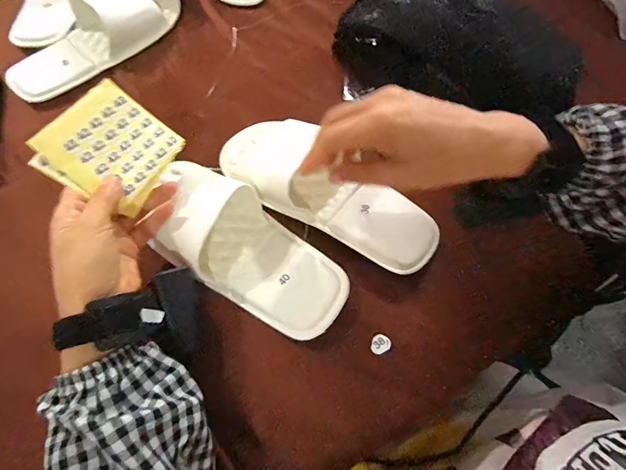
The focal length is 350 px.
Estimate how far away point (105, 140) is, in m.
0.299
